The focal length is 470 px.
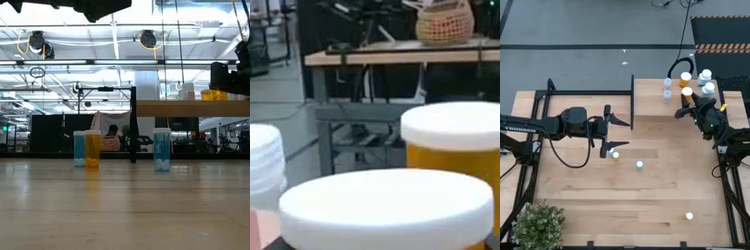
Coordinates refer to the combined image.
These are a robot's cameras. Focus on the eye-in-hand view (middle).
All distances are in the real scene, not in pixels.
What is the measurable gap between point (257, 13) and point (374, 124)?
3.585 metres

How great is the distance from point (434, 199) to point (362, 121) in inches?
99.30

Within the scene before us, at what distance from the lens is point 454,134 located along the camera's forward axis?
15.5 cm

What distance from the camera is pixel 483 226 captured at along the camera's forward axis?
0.088 meters

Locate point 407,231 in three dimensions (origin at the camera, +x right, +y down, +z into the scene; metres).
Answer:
(0.006, 0.019, 0.081)

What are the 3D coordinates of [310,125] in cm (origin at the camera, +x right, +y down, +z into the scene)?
(-58.1, 1.3, 418.1)

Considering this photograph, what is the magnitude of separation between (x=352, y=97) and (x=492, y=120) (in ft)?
8.701

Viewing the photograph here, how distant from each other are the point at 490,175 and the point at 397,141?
2.607 m

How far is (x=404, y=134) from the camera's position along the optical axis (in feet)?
0.550

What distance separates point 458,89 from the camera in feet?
8.956

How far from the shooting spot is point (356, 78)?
2763 mm

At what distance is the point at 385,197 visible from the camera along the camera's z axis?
9.4 cm

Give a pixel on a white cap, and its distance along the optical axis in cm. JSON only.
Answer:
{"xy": [387, 216], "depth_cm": 8.4}

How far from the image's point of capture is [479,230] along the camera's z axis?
0.286 ft

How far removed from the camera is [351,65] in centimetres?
248.6
